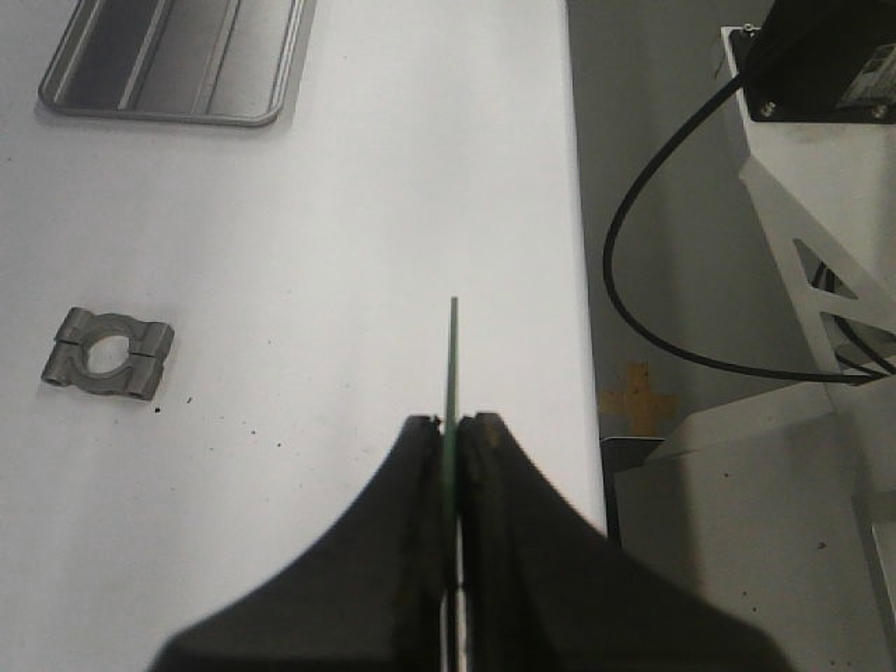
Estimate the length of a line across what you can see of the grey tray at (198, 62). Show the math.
True size: about 14.6 cm
Edge pixels: (52, 63), (291, 63)
Size in pixels = 291 - 52 = 239 px
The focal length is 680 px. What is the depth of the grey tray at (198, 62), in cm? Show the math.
Distance = focal length * true size / size in pixels = 680 * 14.6 / 239 = 41.5 cm
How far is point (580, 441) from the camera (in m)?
0.33
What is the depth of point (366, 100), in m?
0.44
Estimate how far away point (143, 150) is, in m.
0.41
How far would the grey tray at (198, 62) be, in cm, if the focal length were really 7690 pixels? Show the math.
Distance = focal length * true size / size in pixels = 7690 * 14.6 / 239 = 469.8 cm
